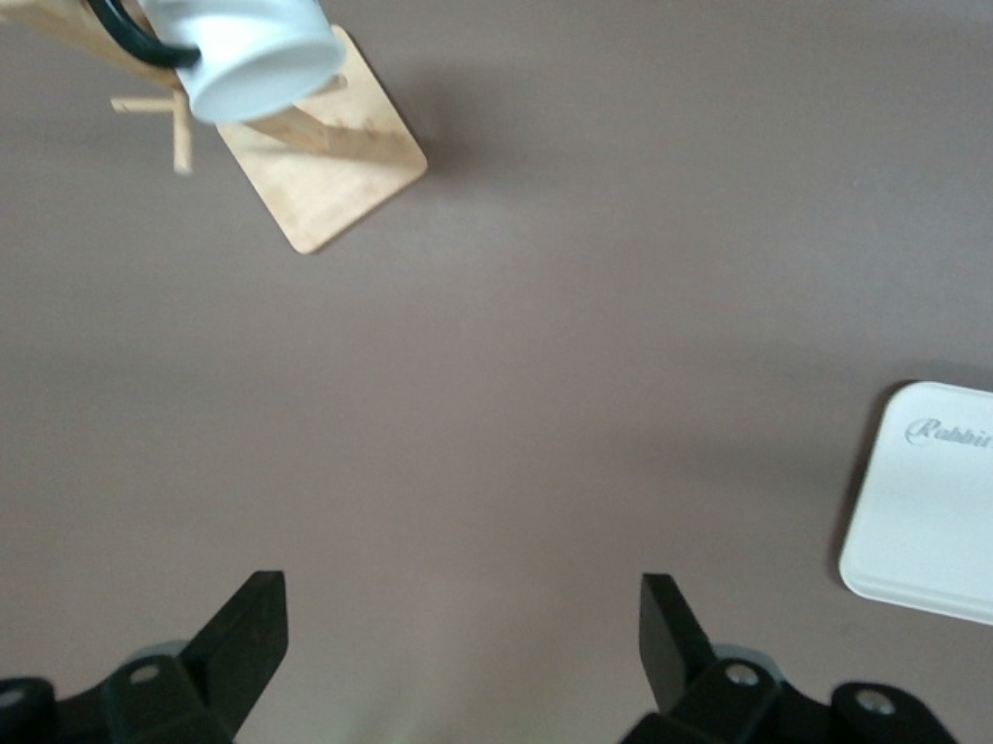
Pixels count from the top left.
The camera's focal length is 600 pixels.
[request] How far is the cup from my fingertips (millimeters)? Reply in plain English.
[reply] It's 293 mm.
